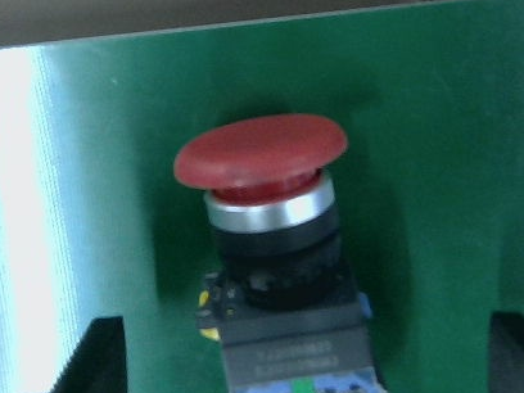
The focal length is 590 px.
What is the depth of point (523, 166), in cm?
15.6
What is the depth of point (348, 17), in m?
0.151
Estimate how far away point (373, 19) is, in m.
0.151
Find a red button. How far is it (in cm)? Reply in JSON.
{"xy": [261, 158], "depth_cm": 13.3}
